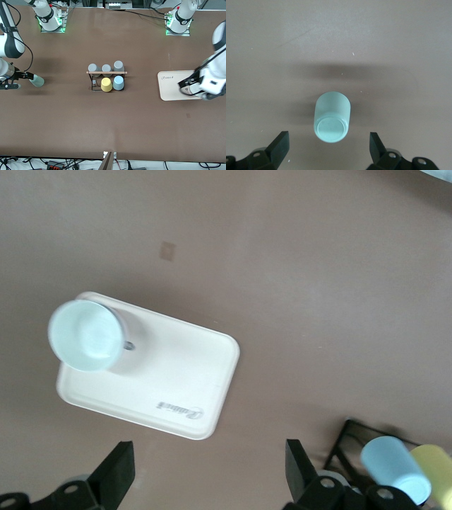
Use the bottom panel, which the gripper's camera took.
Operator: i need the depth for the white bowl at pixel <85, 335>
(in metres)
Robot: 0.482 metres
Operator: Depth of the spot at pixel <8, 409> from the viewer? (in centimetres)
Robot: 53.0 centimetres
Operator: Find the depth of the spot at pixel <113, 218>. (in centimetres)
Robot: 46.2 centimetres
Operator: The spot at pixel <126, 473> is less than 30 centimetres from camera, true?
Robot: Yep
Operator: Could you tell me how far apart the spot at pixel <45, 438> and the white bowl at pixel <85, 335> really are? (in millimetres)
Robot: 240 millimetres
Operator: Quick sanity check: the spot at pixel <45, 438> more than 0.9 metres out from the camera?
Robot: Nope
